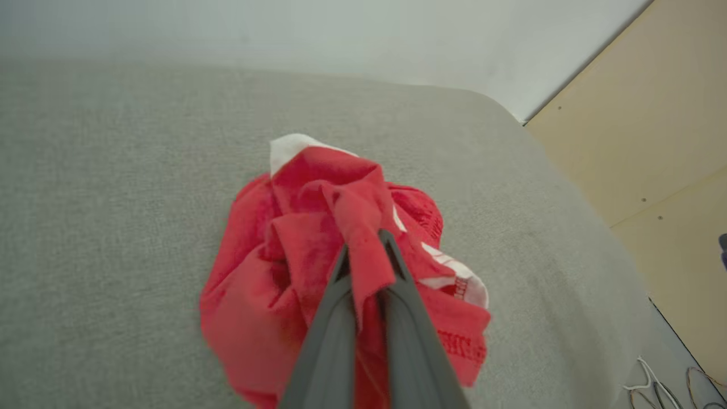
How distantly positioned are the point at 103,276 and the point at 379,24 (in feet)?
1.961

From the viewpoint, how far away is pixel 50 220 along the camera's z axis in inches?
5.90

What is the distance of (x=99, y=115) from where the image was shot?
0.206 meters

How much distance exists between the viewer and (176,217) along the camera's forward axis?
0.177m

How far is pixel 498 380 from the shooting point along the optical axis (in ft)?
0.668

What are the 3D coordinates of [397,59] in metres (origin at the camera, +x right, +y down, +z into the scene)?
(0.085, -0.324, 0.658)

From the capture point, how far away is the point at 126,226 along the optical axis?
0.535ft

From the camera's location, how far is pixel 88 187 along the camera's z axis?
0.554 feet

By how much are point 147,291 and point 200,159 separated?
102mm

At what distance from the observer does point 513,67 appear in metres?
0.871

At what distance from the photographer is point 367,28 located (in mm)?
560

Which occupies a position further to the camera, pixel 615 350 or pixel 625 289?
pixel 625 289

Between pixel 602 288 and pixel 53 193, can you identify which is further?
pixel 602 288

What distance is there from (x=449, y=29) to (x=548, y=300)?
617mm

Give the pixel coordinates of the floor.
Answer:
(653, 141)

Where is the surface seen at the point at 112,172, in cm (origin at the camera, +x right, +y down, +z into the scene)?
(-16.4, -1.6, 18.1)

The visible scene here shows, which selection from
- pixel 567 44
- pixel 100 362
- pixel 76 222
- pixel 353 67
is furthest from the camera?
pixel 567 44

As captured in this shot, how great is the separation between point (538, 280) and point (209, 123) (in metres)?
0.352
